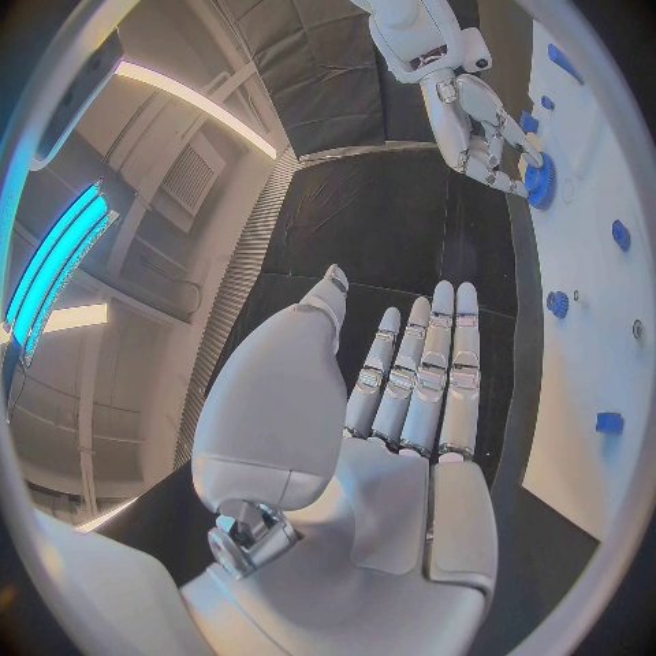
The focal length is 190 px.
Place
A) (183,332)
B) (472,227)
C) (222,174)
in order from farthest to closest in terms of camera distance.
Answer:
(222,174) → (183,332) → (472,227)

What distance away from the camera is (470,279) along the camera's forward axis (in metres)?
0.580

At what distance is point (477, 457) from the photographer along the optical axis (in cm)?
43.3

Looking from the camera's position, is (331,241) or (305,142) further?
(305,142)

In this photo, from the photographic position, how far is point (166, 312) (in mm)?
1174

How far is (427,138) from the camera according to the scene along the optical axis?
2.993ft

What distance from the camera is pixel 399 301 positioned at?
69.8 cm

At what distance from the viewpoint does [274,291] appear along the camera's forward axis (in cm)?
100.4

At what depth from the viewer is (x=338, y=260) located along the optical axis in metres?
0.876

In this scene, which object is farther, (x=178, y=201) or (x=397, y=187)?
(x=178, y=201)

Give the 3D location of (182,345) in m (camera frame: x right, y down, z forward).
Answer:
(-1.212, 0.098, 1.229)

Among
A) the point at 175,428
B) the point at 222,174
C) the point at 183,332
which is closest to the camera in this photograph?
the point at 175,428

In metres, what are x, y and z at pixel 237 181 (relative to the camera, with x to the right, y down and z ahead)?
(-1.010, -1.276, 1.605)

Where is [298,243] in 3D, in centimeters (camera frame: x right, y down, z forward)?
(-19.3, -40.2, 103.5)

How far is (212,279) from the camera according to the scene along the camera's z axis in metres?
1.336

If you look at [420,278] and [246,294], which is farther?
[246,294]

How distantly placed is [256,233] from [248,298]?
487 millimetres

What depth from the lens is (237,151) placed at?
162.2 cm

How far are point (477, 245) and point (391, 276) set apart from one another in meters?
0.393

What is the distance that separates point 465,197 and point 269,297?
1101mm

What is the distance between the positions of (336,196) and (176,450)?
6.047 feet

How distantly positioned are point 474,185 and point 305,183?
1.097 metres

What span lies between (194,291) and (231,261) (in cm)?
41.6
